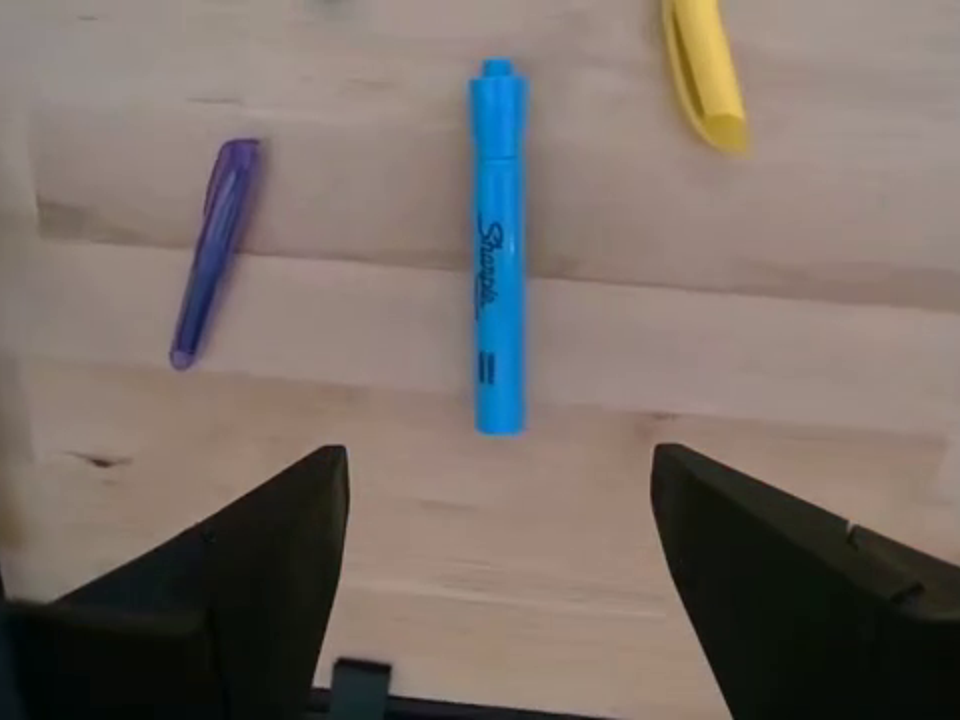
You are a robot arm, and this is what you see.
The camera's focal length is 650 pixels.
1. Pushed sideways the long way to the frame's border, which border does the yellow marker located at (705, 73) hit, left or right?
left
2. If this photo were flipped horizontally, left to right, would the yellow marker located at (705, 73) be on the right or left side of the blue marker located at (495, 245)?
left
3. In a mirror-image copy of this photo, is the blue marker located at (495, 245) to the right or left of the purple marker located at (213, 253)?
left
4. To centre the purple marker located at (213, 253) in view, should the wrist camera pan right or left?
left
